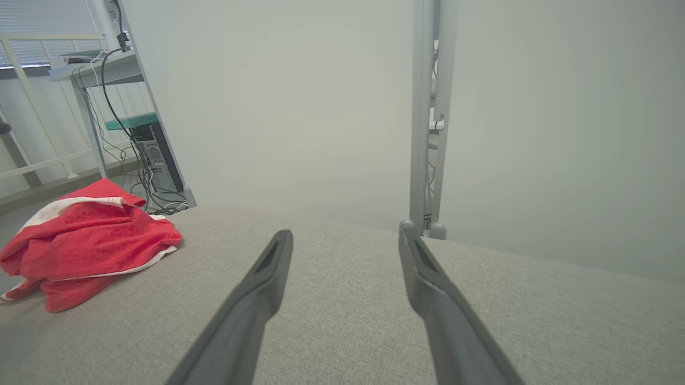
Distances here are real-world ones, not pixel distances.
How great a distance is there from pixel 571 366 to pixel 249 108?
0.853 m

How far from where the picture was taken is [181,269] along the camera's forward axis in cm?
35.9

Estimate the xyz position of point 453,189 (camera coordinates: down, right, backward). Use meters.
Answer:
(-0.058, 0.257, -0.609)

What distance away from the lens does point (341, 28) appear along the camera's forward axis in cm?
56.0

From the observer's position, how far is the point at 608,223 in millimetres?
481

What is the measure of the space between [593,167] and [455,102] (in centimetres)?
27.3

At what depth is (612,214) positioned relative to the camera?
1.547 feet

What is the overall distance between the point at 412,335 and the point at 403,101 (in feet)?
1.602

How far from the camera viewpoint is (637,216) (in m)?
0.453

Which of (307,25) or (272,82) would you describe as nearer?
(307,25)

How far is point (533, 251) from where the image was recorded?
57.4cm

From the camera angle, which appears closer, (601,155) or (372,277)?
(372,277)

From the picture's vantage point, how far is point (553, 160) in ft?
1.592

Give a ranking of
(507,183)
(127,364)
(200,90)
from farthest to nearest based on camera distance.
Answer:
1. (200,90)
2. (507,183)
3. (127,364)

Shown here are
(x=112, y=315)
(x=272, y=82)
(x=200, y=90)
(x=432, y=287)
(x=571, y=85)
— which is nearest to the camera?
(x=432, y=287)

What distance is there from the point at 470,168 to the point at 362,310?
44.4 centimetres

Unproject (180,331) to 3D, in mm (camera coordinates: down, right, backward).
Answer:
(118, -161, -263)

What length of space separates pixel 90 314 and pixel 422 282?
401 millimetres

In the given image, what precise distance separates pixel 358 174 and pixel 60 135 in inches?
113.76

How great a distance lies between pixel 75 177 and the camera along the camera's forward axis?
89.10 inches

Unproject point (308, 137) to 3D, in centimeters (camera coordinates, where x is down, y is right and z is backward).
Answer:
(-21.0, -9.0, -72.6)

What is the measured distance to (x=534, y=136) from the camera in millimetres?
484

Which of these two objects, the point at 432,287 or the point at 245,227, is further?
the point at 245,227
